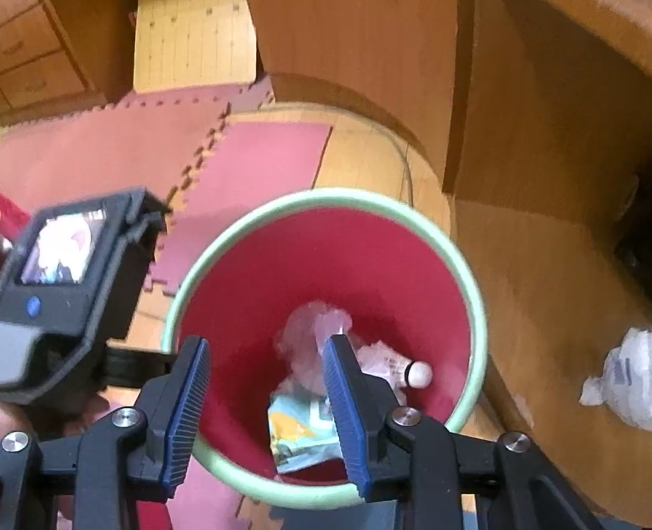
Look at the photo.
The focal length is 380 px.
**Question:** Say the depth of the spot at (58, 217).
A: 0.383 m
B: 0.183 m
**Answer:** B

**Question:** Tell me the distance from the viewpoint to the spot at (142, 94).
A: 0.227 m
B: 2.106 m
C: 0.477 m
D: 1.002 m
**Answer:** D

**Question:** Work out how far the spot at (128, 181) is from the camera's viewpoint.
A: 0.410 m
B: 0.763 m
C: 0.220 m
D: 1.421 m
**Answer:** B

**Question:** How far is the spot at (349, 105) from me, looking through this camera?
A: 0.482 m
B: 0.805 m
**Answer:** B

